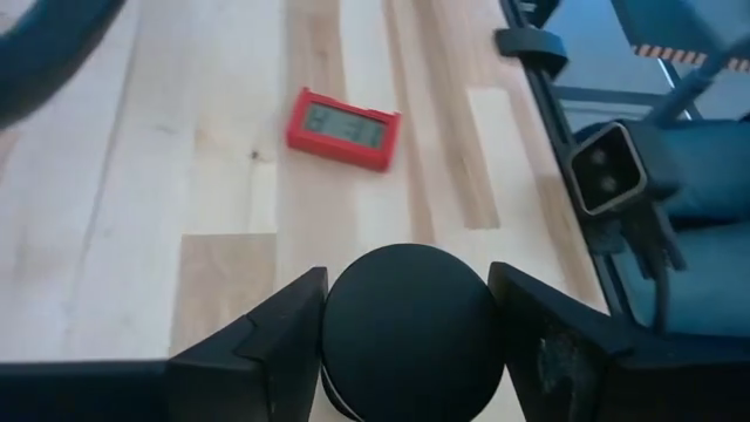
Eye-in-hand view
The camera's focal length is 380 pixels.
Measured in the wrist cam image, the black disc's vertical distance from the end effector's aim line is 0.003 metres down.
